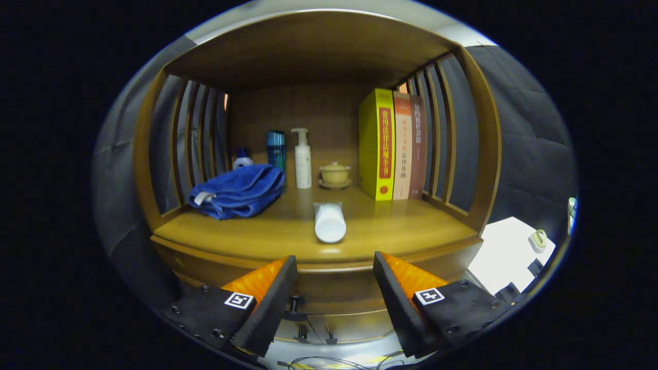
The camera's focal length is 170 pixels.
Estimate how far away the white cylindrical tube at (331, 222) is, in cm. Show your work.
Actual span ≈ 3.5 cm
Opposite edges: (314, 223), (344, 222)
Span in the image = √((344 - 314)² + (223 - 222)²) = 30 px
Depth = focal length · actual span / span in the image = 170 · 3.5 / 30 = 19.8 cm
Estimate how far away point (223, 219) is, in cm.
25.1
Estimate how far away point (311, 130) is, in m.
0.454
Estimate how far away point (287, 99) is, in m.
0.419
